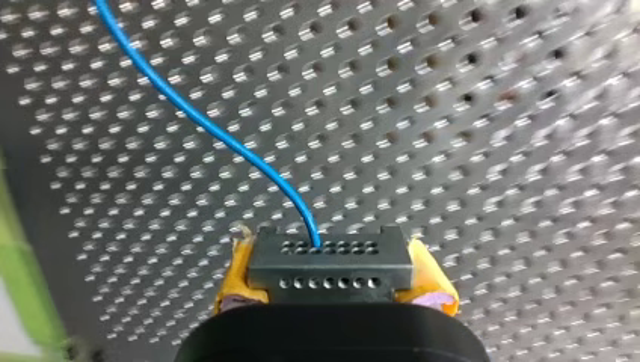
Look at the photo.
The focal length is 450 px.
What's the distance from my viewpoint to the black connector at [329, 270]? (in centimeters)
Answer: 11.2 cm
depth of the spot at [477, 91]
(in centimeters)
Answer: 23.4 cm
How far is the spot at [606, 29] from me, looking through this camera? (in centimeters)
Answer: 21.0 cm
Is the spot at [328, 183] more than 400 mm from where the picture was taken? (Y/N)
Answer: N
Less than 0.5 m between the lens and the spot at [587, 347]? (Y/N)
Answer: Y
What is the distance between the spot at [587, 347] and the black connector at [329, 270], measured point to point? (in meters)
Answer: 0.263 m
